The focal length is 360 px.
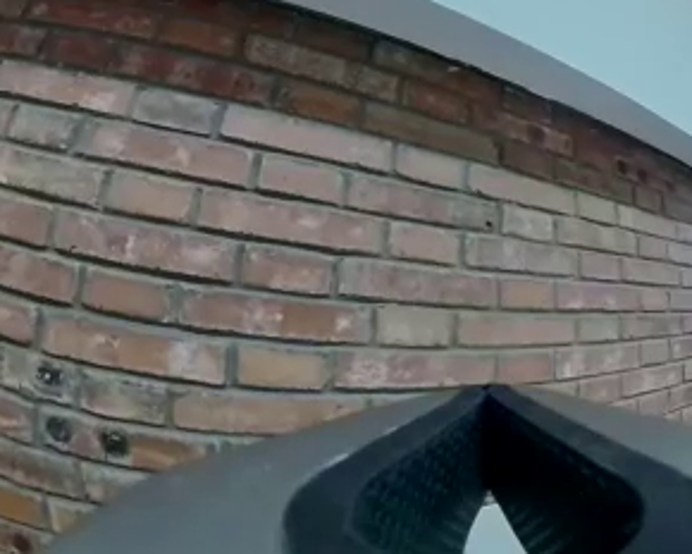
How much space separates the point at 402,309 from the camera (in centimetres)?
49.0

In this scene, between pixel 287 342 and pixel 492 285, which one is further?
pixel 492 285

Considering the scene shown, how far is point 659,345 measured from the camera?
57.5cm

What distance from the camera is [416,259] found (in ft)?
1.624

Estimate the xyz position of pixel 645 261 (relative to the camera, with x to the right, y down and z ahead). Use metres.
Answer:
(0.608, -0.006, 0.576)

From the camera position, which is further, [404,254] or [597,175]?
[597,175]

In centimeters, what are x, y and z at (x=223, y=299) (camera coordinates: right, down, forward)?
(-14.6, 2.9, 45.4)

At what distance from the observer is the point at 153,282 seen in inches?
17.39

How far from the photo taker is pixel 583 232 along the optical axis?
1.799ft

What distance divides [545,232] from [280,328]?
43.2 centimetres

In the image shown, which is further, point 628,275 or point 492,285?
point 628,275

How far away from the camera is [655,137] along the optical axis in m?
0.510

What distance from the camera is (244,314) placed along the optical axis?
0.458 metres

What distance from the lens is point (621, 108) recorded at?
454mm

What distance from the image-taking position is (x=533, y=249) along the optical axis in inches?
20.79

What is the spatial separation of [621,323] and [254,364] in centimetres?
62.6

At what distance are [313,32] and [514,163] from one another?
1.261ft

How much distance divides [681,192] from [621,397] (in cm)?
54.5

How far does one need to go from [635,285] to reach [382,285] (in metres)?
0.524

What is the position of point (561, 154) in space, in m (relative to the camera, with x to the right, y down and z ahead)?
(0.386, -0.220, 0.545)

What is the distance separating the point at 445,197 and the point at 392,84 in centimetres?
19.2
